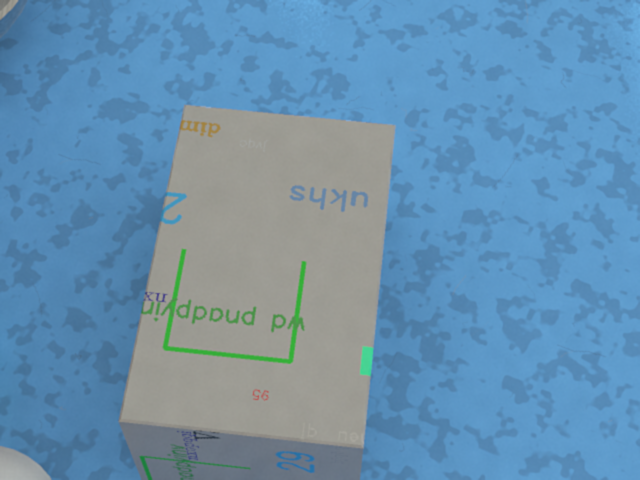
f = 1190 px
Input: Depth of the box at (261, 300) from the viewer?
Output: approx. 16.2 in
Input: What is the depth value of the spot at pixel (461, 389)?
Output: approx. 18.3 in
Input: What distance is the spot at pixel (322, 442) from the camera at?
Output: approx. 15.2 in
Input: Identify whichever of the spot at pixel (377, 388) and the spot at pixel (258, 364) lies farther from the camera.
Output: the spot at pixel (377, 388)
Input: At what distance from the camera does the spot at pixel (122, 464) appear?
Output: approx. 17.7 in
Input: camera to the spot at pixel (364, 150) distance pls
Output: approx. 17.4 in
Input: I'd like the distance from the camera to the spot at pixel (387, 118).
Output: approx. 20.8 in
